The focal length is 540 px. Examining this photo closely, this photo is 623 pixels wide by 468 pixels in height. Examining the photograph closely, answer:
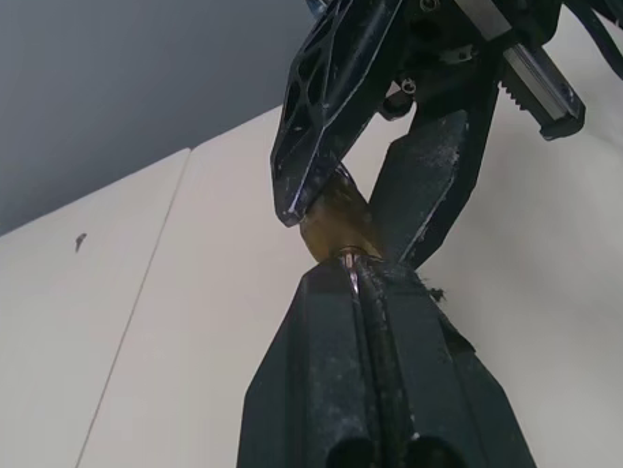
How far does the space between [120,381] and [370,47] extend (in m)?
0.279

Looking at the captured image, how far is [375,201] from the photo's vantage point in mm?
139

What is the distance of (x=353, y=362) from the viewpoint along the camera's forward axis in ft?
0.218

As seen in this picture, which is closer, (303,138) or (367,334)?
(367,334)

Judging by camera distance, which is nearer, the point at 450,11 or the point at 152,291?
the point at 450,11

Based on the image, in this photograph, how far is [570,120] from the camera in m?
0.151

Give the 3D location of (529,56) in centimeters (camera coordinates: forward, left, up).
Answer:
(13.9, -5.7, 4.6)

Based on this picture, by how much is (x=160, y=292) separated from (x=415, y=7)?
30.0 centimetres

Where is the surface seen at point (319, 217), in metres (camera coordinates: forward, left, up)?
(0.112, -0.002, 0.003)

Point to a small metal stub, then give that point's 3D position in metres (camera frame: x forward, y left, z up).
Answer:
(349, 257), at (0.095, -0.007, -0.004)

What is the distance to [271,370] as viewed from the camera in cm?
7.0

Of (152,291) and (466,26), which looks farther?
(152,291)

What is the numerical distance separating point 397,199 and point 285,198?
3.5cm

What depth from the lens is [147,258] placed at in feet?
1.405

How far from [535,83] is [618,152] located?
16.3cm

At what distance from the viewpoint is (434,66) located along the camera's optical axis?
0.487 feet

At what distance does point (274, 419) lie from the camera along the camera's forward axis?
0.064 m

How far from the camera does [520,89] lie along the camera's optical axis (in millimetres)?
148
